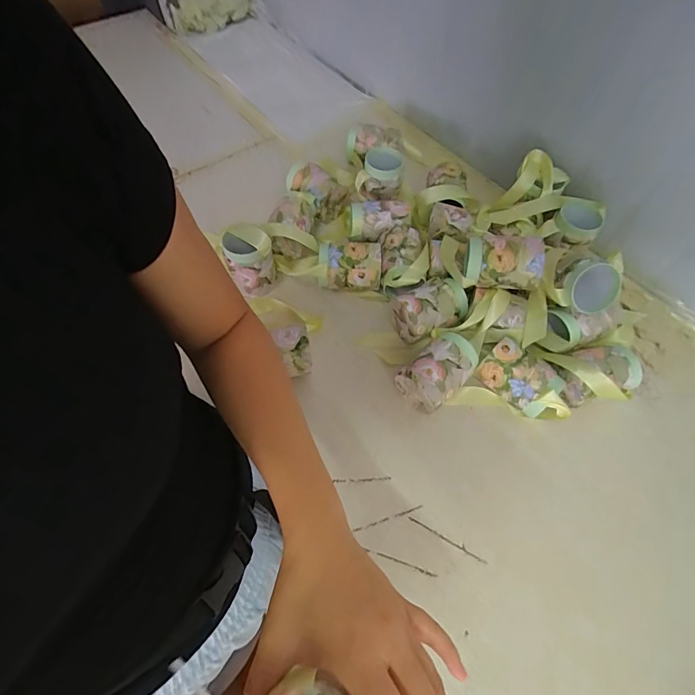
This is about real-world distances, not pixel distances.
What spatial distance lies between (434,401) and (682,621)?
1.185 ft

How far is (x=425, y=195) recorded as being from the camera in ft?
2.243

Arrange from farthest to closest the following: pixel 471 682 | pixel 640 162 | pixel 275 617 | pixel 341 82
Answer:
pixel 341 82 > pixel 640 162 > pixel 471 682 > pixel 275 617

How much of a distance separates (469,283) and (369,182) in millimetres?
263

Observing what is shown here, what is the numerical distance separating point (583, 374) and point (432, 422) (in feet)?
0.676

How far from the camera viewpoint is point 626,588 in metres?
0.460

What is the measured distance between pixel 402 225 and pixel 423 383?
27.9cm

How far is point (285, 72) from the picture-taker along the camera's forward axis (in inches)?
37.97

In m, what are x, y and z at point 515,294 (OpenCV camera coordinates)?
(0.247, -0.078, 0.587)

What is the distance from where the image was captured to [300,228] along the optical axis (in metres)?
0.639

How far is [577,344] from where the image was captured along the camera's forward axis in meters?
0.570

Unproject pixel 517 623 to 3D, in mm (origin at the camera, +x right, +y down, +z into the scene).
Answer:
(186, 303, 440)

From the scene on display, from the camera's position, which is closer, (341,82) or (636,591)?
(636,591)

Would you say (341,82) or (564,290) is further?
(341,82)

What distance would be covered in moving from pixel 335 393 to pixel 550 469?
30.1cm

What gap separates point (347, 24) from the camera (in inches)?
33.07

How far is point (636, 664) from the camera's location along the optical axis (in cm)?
42.4

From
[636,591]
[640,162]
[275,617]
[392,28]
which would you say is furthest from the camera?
[392,28]

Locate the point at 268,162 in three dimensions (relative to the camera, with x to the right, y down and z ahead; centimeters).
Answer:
(-16.2, -37.8, 81.8)

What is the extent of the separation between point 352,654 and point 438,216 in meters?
0.610

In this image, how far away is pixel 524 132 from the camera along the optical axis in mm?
704

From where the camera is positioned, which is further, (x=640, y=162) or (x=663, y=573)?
(x=640, y=162)

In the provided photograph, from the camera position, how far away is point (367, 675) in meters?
0.205
